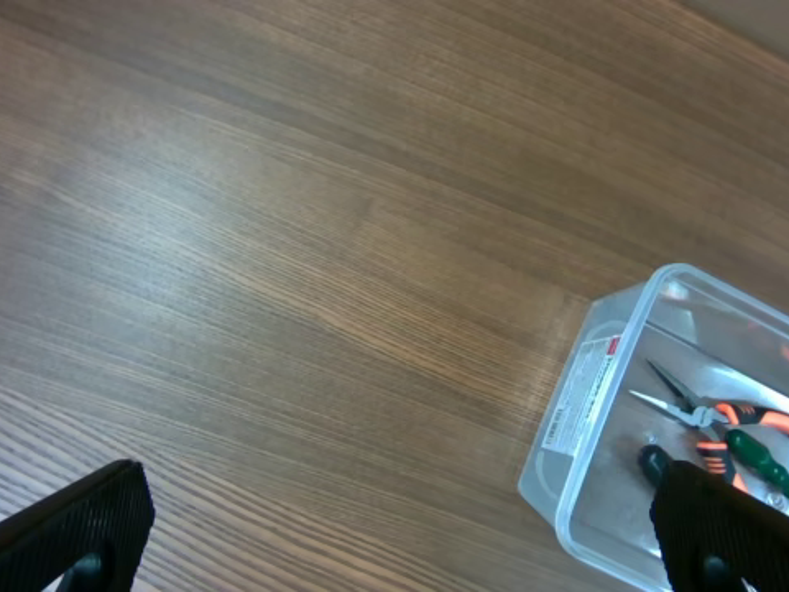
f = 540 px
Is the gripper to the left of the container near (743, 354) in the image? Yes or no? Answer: Yes
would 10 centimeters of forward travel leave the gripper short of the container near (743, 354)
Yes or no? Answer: Yes
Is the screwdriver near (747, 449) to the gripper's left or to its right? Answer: right
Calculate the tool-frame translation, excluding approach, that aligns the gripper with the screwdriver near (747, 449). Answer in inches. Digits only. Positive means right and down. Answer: 10.2, 8.3
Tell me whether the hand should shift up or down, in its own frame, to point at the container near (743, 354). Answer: down
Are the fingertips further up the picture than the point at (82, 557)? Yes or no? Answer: Yes
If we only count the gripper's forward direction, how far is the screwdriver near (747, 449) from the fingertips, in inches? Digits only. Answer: 9.6
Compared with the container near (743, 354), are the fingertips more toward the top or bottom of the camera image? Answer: Bottom
